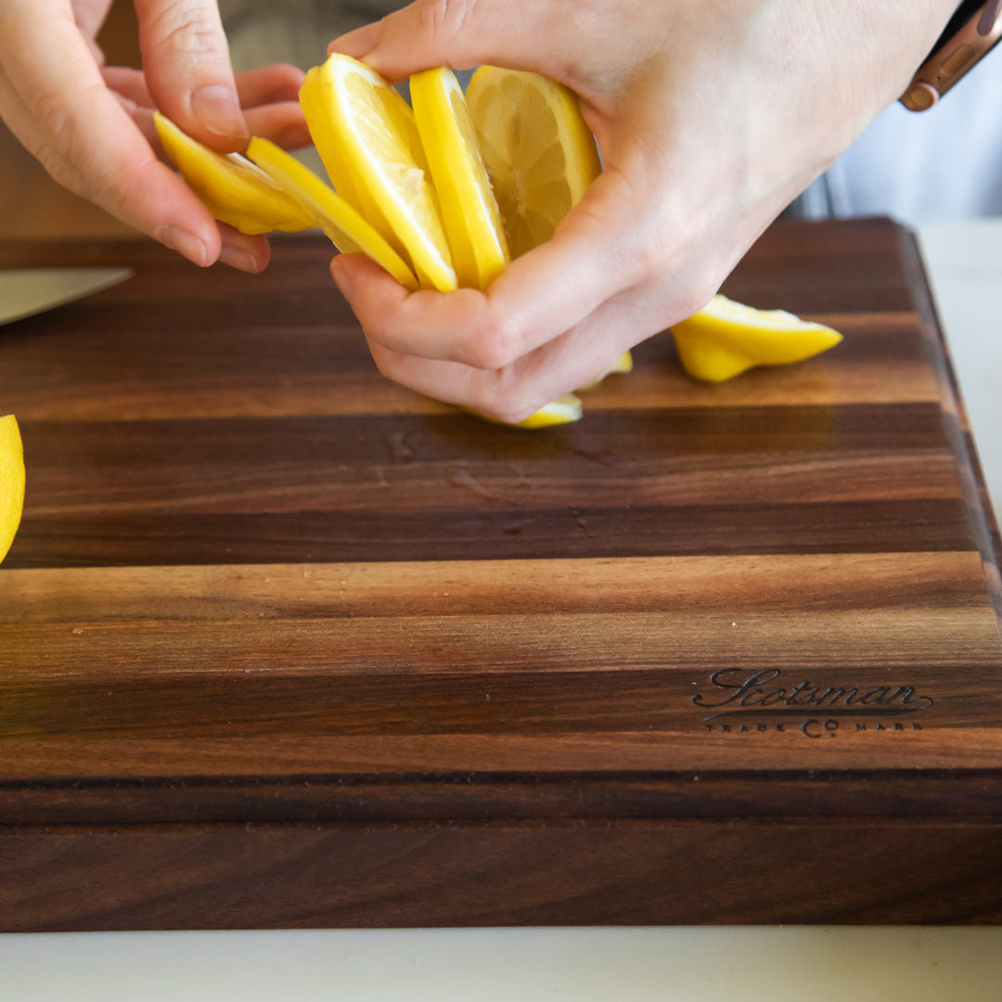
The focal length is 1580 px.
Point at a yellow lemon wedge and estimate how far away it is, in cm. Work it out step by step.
Pixel: (378, 162)
Edge pixels: (326, 62), (448, 290)
Span in pixels = √((448 − 326)² + (290 − 62)²) = 259 px
True span ≈ 6.1 cm
Depth = focal length × true span / span in pixels = 1580 × 6.1 / 259 = 37.2 cm
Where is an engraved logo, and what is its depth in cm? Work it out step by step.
Pixel: (804, 704)
Edge pixels: (692, 700), (927, 709)
Span in pixels = √((927 − 692)² + (709 − 700)²) = 235 px
True span ≈ 5.8 cm
Depth = focal length × true span / span in pixels = 1580 × 5.8 / 235 = 39.0 cm
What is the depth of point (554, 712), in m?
0.390
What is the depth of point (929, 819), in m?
0.372
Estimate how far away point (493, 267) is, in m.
0.373
